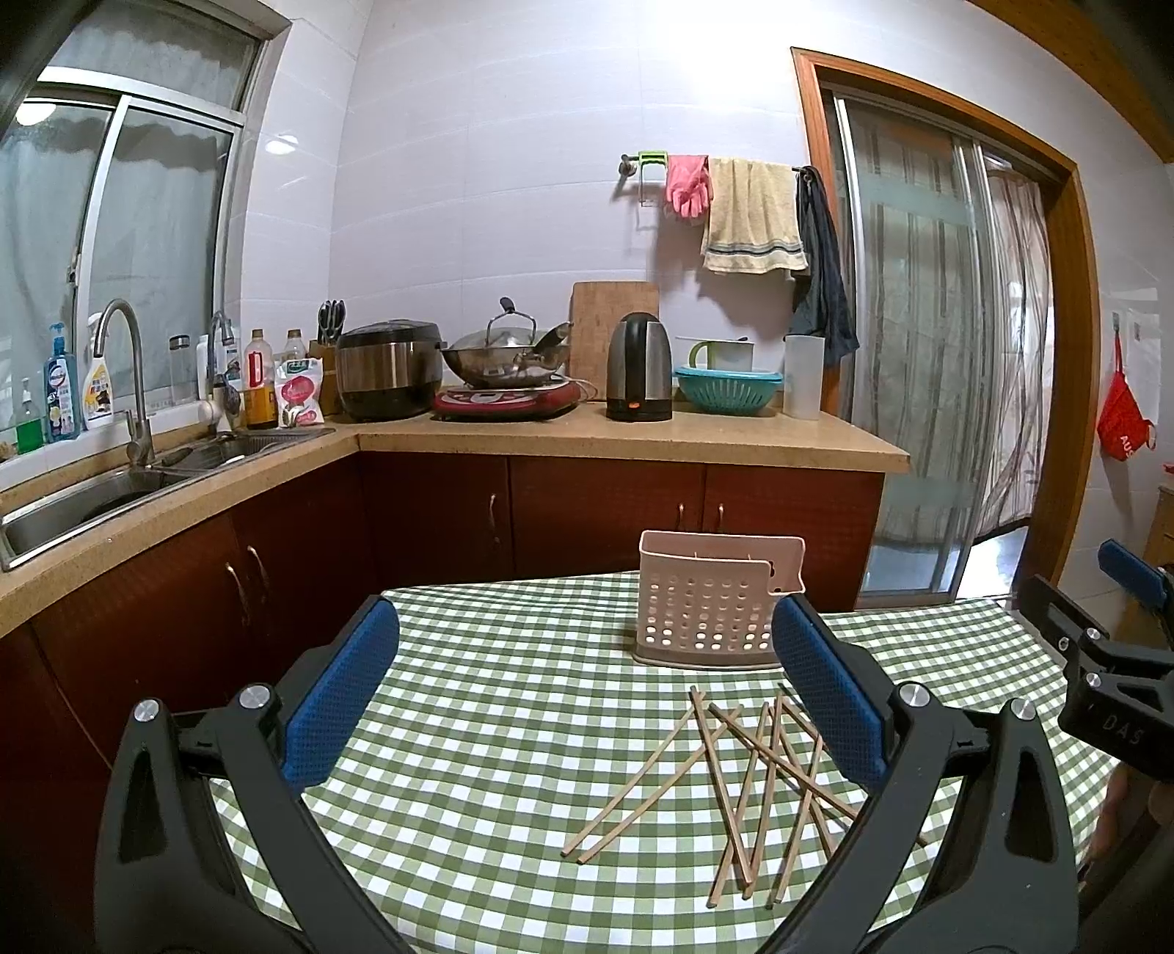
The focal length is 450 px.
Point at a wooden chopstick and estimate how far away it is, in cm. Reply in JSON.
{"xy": [698, 753], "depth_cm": 35.0}
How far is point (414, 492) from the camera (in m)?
0.910
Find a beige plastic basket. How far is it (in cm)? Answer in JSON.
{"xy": [711, 591], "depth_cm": 44.7}
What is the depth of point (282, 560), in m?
0.674
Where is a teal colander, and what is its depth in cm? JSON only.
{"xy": [719, 392], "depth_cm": 103.5}
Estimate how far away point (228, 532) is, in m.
0.545
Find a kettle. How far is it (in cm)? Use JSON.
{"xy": [637, 356], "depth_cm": 89.9}
